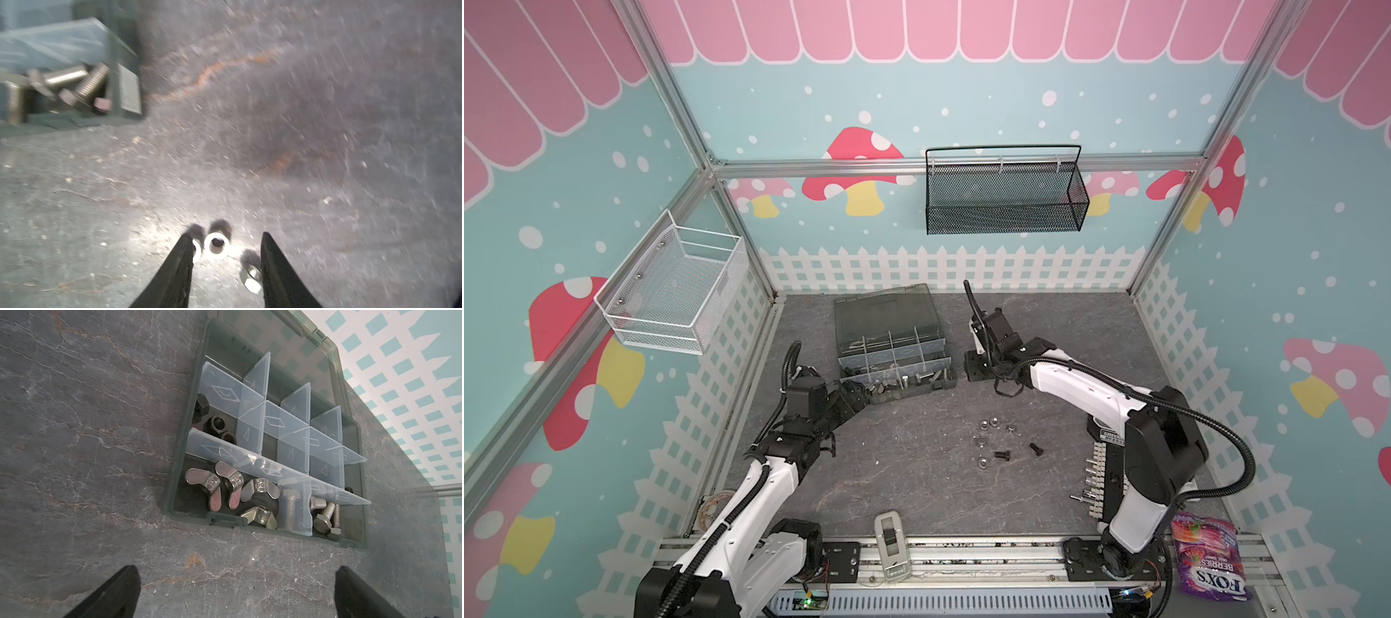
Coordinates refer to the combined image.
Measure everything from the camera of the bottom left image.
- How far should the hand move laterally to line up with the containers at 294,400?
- right: 0.091 m
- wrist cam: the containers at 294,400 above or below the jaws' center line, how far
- up: 0.038 m
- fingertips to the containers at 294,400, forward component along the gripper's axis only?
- 0.234 m
